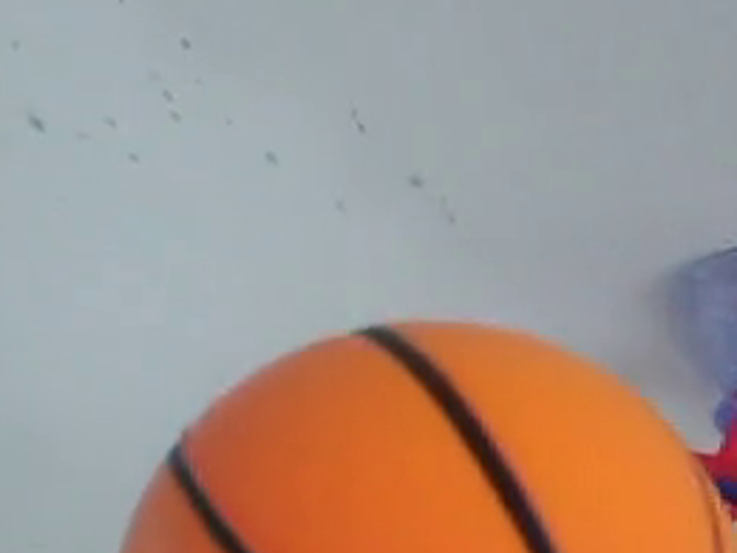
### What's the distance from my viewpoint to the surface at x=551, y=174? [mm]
Around 245 mm.

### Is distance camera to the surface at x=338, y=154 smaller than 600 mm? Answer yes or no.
Yes.

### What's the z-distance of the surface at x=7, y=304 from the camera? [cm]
The depth is 36.3 cm.

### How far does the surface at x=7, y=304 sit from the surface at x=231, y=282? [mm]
85 mm

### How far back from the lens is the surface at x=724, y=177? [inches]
Approximately 8.9 in.

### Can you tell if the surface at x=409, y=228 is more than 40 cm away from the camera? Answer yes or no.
No.

